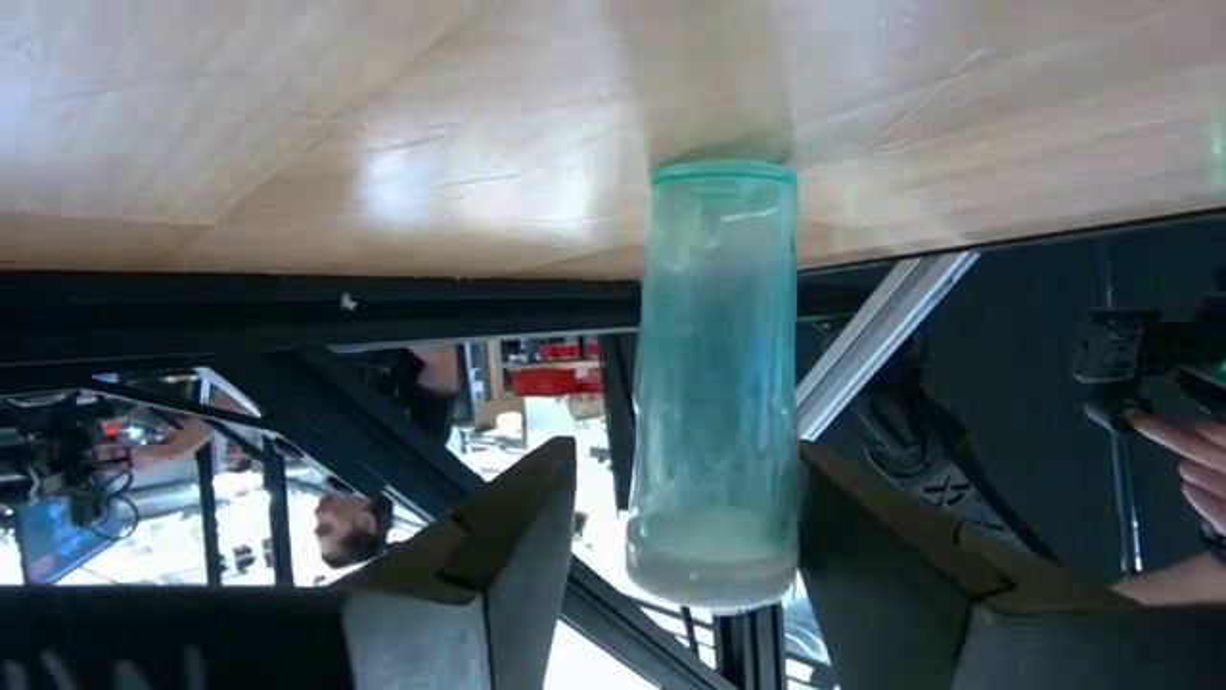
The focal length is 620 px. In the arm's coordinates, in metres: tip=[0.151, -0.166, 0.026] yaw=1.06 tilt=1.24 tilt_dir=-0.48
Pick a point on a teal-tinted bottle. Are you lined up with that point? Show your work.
Teal-tinted bottle: pixel (719, 374)
Spot straight below the gripper: (657, 205)
Offset right in the picture ≈ 0.005 m
Offset up in the picture ≈ 0.027 m, ignoring height (the point only appears below the landing spot because of the viewpoint)
Picture right, in the arm's axes = (cos(yaw), sin(yaw)) = (cos(1.06), sin(1.06)) = (0.489, 0.872)
Picture up, in the arm's axes = (-sin(yaw), cos(yaw)) = (-0.872, 0.489)
Move = offset right × picture right + offset up × picture up = 0.005 × (0.489, 0.872) + 0.027 × (-0.872, 0.489) = (-0.021, 0.018) m
Goal = tip + move = (0.151, -0.166) + (-0.021, 0.018) = (0.130, -0.148) m
Distance to move = √((-0.021)² + 0.018²) = 0.028 m
Lined up (within 0.02 m)? 0.028 ≥ 0.02, so no
